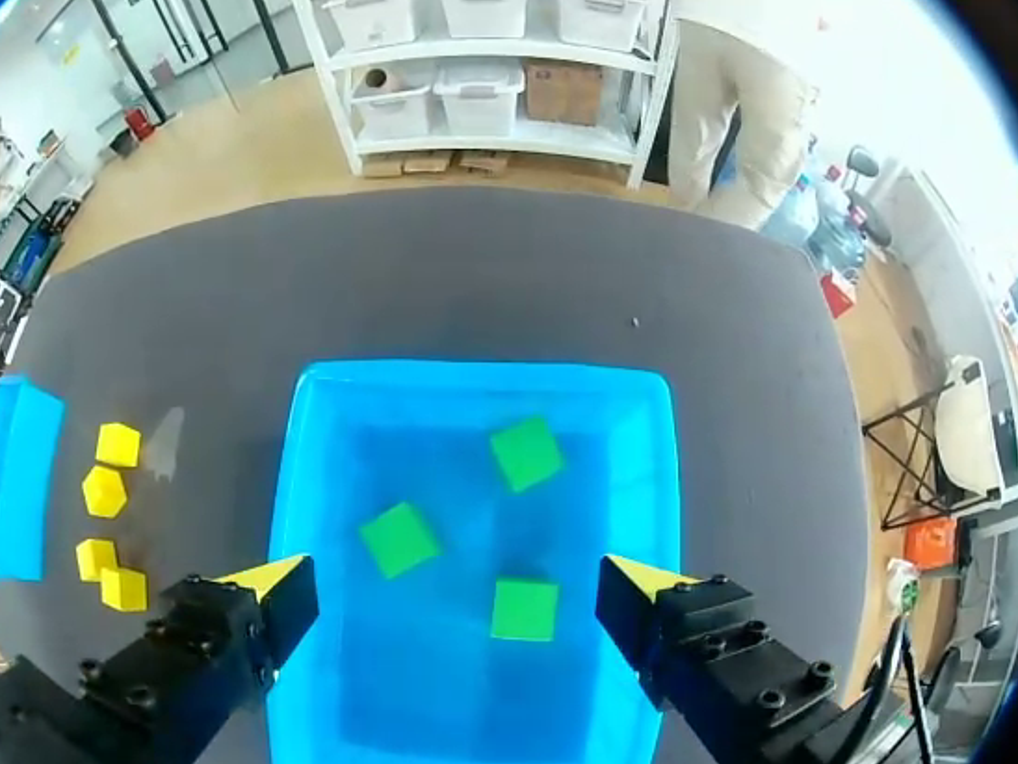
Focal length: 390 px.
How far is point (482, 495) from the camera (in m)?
0.218
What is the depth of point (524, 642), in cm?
19.4
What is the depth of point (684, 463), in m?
0.217
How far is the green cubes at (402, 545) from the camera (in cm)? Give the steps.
Physical size ≈ 3.2 cm
Opposite edges: (385, 512), (414, 568)
Size in pixels = √((414 - 385)² + (568 - 512)²) = 63 px
Depth = focal length · physical size / size in pixels = 390 · 3.2 / 63 = 19.8 cm
